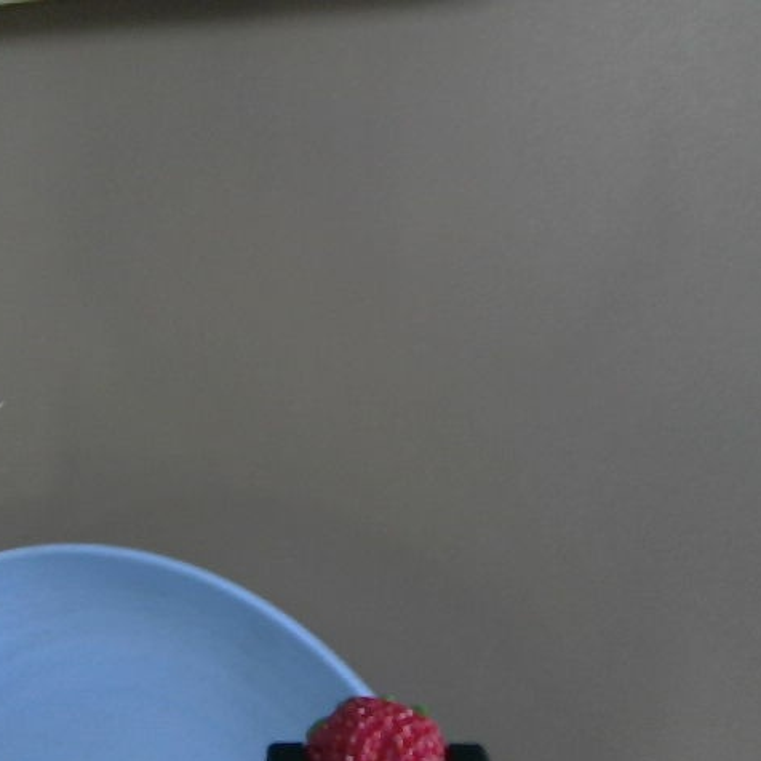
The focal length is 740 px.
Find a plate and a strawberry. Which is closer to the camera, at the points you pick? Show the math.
Plate: at (63, 654), depth ~ 22.9 cm
Strawberry: at (371, 731), depth ~ 12.6 cm
Compare the depths: 12.6 < 22.9
Closer to the camera: strawberry
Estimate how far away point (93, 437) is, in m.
0.247
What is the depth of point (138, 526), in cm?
23.9
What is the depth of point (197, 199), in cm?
25.2
